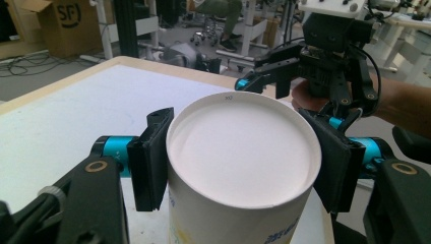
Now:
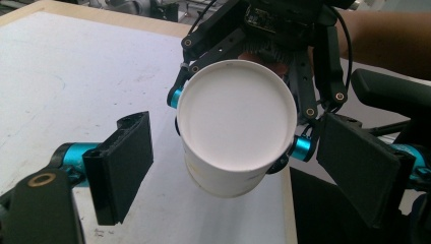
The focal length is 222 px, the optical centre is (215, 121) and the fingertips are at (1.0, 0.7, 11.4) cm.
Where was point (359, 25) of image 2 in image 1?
[397, 90]
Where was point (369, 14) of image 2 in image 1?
[404, 85]
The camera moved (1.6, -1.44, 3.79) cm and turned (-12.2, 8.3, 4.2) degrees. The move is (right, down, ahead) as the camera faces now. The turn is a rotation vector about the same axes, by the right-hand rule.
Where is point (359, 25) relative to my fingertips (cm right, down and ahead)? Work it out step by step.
Match in image 1: (397, 90)
Lens distortion: small
Corrected for the turn = (397, 90) rotated by (12.2, -8.3, -4.2) degrees = (353, 33)
Parallax in y = 33 - 25 = 8 px, too small to triangulate
Depth by eye ≈ 22.5 cm
Right of the camera ≈ 14.8 cm
Down from the camera ≈ -9.9 cm
Offset = (right, down, depth) - fingertips = (14.8, -9.9, 22.5) - (1.0, 0.7, 11.4) = (13.8, -10.6, 11.1) cm
Would the fingertips close on that exact spot? no
